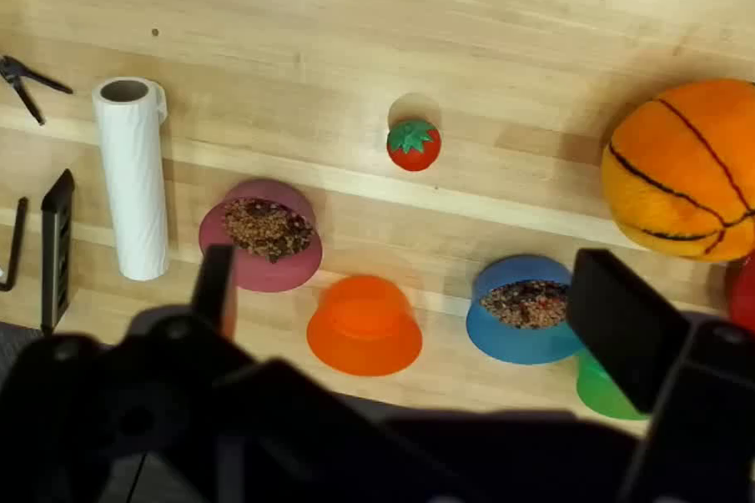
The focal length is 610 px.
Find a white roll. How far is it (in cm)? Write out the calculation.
Location: (133, 178)
Edge pixels: (105, 183), (164, 174)
Size in pixels = sqrt((164 - 105)^2 + (183 - 174)^2) = 60 px
Real size ≈ 5.3 cm
Distance = focal length * real size / size in pixels = 610 * 5.3 / 60 = 53.9 cm
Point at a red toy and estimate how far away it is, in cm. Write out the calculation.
Location: (416, 154)
Edge pixels: (386, 144), (440, 144)
Size in pixels = 440 - 386 = 54 px
Real size ≈ 4.4 cm
Distance = focal length * real size / size in pixels = 610 * 4.4 / 54 = 49.7 cm
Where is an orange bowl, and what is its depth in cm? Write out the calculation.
Location: (364, 328)
Edge pixels: (307, 325), (418, 325)
Size in pixels = 418 - 307 = 111 px
Real size ≈ 12.0 cm
Distance = focal length * real size / size in pixels = 610 * 12.0 / 111 = 65.9 cm
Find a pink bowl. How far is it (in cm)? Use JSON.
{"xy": [260, 240], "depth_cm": 61.5}
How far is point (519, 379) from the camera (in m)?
0.70
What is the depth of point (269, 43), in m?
0.51
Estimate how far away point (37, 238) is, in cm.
68.8
